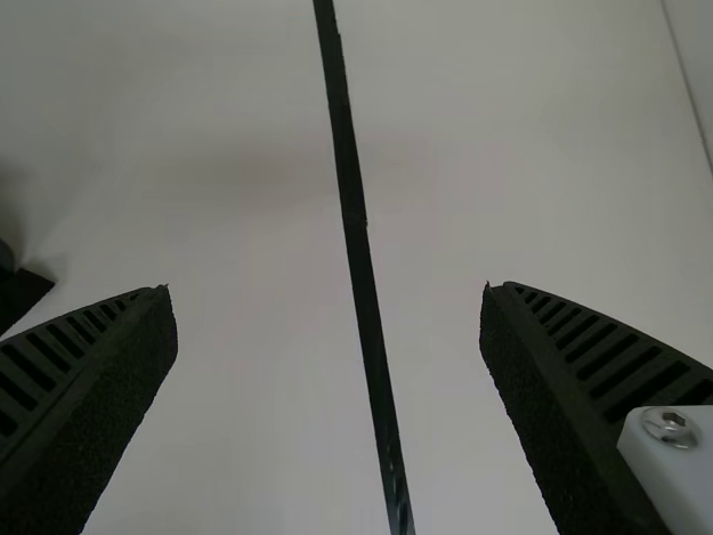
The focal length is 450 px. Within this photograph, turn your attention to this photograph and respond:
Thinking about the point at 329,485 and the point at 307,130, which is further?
the point at 307,130

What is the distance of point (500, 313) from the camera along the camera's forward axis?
0.335 ft

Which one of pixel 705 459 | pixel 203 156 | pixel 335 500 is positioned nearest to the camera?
pixel 705 459

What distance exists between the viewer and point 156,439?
0.33 m

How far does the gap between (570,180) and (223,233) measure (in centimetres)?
29.2

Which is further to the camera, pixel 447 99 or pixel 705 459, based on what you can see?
pixel 447 99

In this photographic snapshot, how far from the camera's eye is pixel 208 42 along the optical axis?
392mm

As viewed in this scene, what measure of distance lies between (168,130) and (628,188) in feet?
1.28

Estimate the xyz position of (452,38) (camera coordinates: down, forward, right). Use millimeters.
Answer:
(-206, 399, 86)

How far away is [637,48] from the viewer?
1.322 ft

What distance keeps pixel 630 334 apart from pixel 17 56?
0.50 metres

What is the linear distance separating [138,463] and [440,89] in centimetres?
38.3

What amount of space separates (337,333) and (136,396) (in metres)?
0.25

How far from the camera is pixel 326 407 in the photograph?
0.34 metres

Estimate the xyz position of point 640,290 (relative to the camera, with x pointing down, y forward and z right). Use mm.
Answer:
(19, 359, 231)

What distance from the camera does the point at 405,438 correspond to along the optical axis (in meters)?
0.33

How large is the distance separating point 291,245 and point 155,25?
0.775 ft

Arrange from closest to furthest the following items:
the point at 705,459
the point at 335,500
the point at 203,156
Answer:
the point at 705,459 → the point at 335,500 → the point at 203,156

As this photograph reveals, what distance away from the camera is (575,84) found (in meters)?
0.39

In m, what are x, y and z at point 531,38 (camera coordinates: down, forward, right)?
(-0.208, 0.402, 0.158)

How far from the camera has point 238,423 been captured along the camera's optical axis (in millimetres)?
331

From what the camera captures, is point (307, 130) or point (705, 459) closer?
point (705, 459)

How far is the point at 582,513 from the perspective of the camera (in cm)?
6.4
